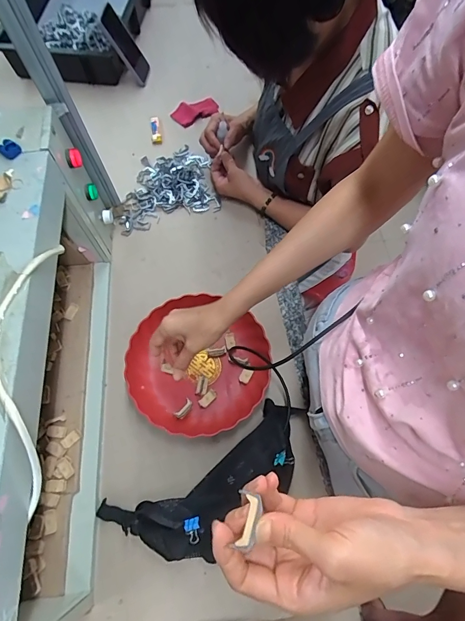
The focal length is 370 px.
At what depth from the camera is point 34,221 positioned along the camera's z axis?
468mm

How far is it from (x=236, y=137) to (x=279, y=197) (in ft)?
0.551

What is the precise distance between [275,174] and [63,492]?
68.1 cm

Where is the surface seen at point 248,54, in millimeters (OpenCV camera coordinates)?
(22, -352, 506)

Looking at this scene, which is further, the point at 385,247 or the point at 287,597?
the point at 385,247

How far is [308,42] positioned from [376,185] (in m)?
0.298

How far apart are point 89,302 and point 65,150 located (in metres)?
0.273

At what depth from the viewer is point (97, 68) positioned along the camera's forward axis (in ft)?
3.217

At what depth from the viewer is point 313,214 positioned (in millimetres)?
436

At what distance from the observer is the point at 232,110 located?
3.564 ft

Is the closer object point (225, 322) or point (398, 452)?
point (398, 452)

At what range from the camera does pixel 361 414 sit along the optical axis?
0.364 metres

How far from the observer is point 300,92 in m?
0.628

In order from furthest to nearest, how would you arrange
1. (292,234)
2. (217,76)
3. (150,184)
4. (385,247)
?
(217,76)
(150,184)
(385,247)
(292,234)

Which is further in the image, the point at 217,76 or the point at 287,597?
the point at 217,76

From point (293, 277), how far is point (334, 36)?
1.258ft

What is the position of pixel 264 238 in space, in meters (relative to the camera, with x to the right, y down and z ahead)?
(0.068, -0.153, 0.781)

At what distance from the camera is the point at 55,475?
589mm

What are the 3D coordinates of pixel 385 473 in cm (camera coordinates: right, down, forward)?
(15.1, 16.0, 36.2)

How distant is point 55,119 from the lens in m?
0.549

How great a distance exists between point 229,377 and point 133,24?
101.7cm

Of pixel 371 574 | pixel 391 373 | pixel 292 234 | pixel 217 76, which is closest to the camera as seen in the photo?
pixel 371 574

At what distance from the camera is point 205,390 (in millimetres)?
650
